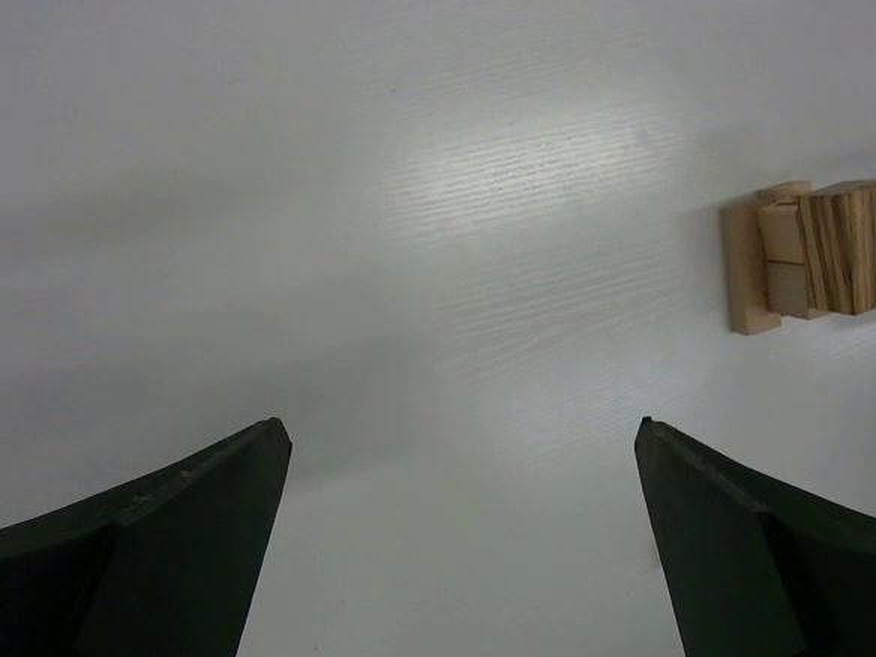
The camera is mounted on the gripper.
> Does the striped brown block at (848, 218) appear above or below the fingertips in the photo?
The striped brown block at (848, 218) appears above the fingertips in the photo.
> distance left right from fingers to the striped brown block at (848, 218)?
Roughly 175 mm right.
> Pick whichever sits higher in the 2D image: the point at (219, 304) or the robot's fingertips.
The point at (219, 304) is higher in the 2D image.
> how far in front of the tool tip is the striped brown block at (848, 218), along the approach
Close to 140 mm.
